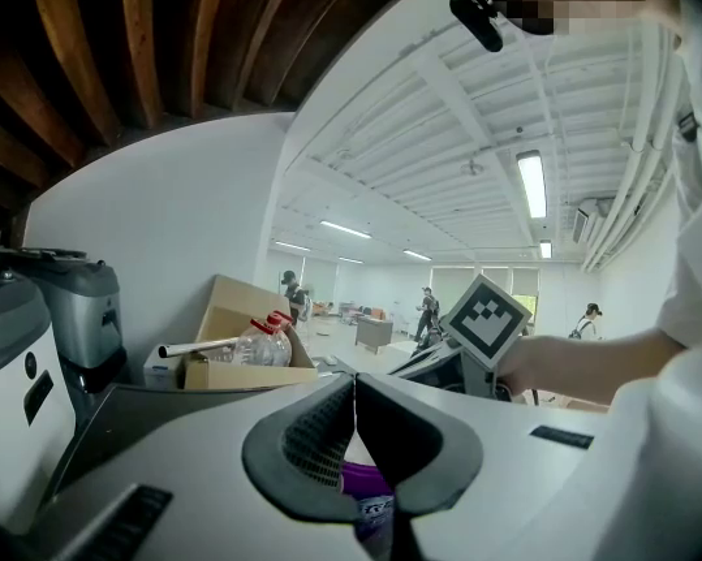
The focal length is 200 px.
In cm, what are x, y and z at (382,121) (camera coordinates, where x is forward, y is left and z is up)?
(146.5, -27.7, 142.4)

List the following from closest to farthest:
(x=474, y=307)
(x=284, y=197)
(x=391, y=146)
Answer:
(x=474, y=307) < (x=391, y=146) < (x=284, y=197)

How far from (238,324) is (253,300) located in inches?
7.87

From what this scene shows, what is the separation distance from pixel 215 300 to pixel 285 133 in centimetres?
139.0

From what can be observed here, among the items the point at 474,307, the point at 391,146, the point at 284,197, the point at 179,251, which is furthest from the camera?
the point at 284,197

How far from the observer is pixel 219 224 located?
114.8 cm

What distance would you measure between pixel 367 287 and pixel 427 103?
158.57 inches

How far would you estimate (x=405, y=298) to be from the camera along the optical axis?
176.75 inches

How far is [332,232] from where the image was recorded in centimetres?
455.3

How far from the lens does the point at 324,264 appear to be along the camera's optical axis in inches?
200.54

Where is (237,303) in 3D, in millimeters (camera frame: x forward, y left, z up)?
(1153, 722, -150)

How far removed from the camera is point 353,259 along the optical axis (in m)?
4.735

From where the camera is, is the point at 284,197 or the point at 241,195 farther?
the point at 284,197

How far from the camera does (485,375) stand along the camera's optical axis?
14.4 cm

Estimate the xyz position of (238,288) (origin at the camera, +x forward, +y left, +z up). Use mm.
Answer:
(1221, 753, -53)

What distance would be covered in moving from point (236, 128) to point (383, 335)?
4349 millimetres

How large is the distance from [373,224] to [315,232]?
4.697 ft

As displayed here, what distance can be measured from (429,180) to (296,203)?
2435 mm

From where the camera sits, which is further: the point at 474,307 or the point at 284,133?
the point at 284,133

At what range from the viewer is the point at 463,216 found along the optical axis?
9.941 ft

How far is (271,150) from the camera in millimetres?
1309

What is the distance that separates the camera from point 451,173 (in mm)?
2013
